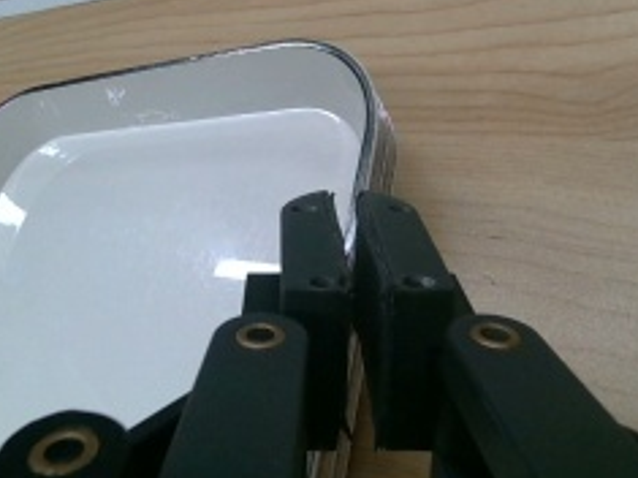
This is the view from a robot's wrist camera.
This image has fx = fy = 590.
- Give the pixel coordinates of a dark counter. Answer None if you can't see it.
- None
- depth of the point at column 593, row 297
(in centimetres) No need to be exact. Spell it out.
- Twelve centimetres
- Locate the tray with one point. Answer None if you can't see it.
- column 128, row 218
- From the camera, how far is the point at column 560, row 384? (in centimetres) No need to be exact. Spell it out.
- Six centimetres
